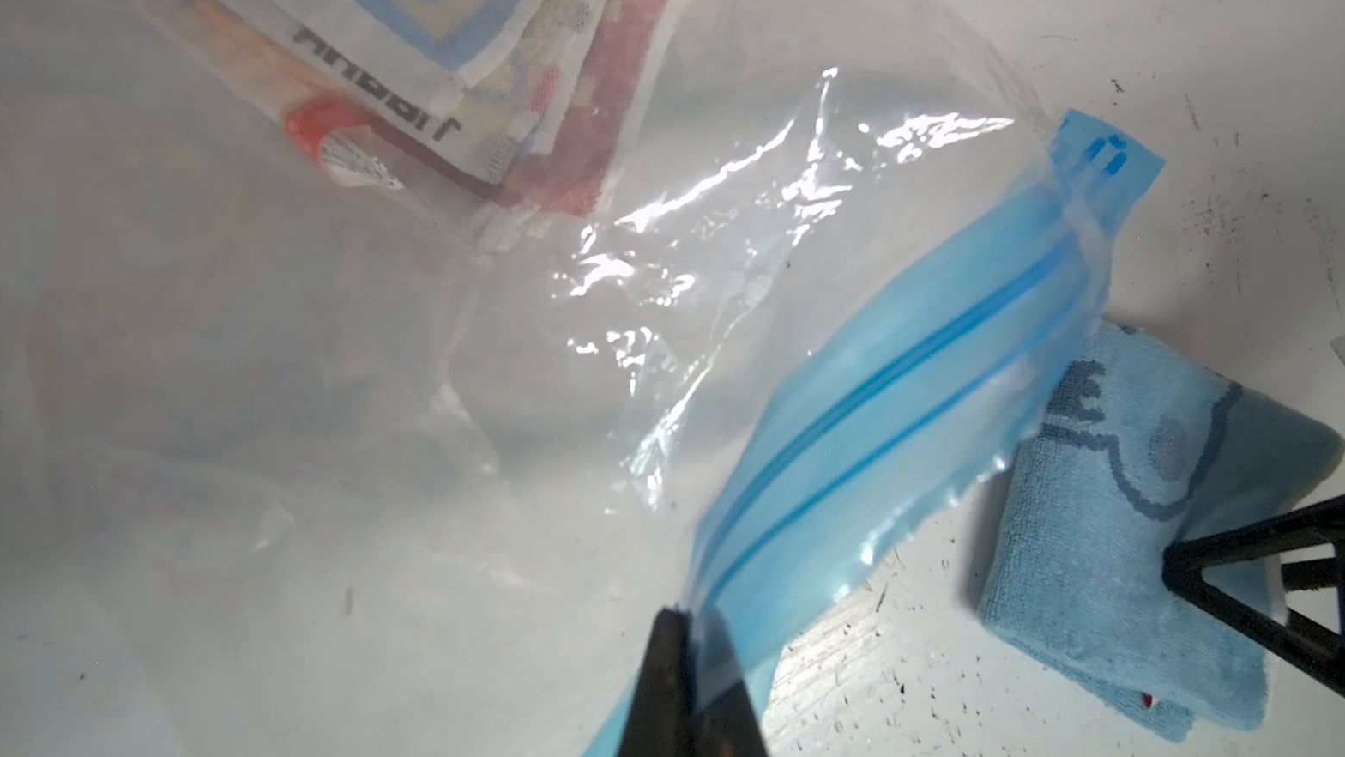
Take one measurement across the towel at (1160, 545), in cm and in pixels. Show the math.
Physical size: about 14.8 cm
Edge pixels: (1087, 689), (1241, 387)
Apparent size = sqrt((1241 - 1087)^2 + (689 - 387)^2) = 339 px
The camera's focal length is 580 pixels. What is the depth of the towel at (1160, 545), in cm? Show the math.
Depth = focal length * physical size / apparent size = 580 * 14.8 / 339 = 25.3 cm
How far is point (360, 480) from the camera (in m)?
0.185
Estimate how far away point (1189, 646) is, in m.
0.242
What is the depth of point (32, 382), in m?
0.167
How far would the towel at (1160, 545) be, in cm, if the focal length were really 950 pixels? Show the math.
Depth = focal length * physical size / apparent size = 950 * 14.8 / 339 = 41.5 cm
